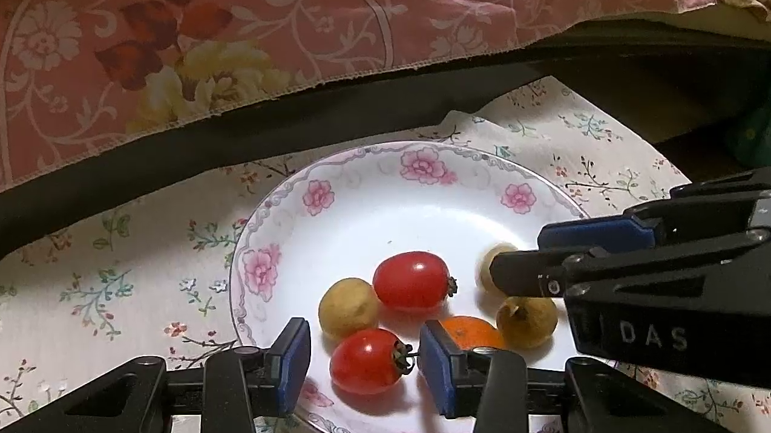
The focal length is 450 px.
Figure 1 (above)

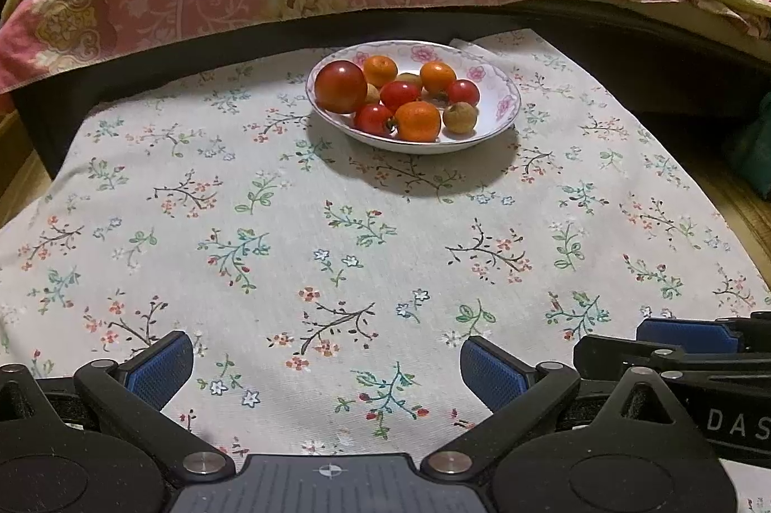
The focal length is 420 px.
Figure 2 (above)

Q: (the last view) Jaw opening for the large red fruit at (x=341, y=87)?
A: 41 millimetres
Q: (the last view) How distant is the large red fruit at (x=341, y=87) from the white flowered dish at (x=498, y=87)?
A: 152 millimetres
